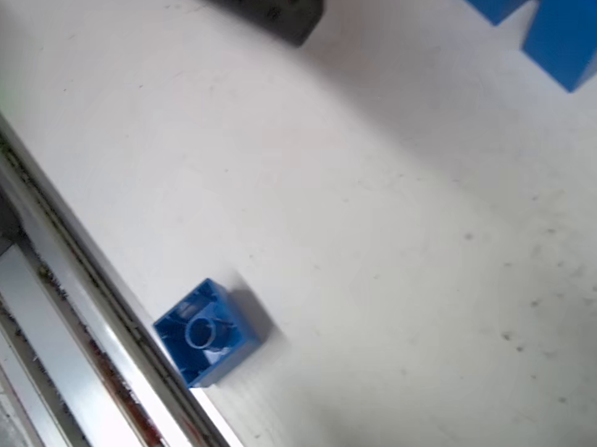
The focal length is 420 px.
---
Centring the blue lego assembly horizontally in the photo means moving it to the right.
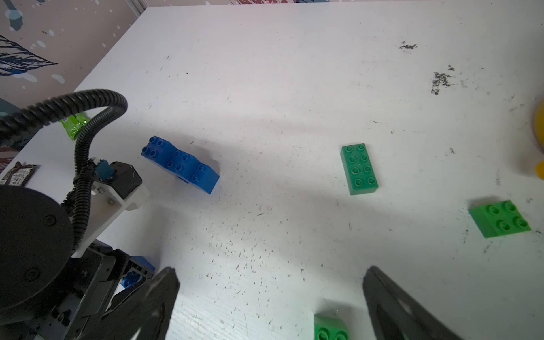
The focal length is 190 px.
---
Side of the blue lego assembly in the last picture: left.
